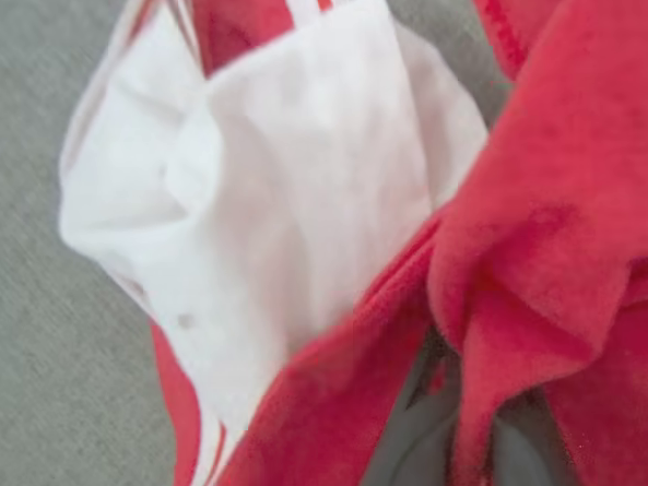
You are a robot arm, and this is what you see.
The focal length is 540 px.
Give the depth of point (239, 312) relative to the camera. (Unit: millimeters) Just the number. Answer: 114
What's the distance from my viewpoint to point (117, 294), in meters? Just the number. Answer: 0.165
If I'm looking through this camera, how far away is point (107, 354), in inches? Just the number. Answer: 6.5
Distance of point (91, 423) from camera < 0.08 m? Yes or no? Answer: no
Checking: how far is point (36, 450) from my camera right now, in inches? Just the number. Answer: 7.0
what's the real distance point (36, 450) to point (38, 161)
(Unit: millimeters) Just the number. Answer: 83
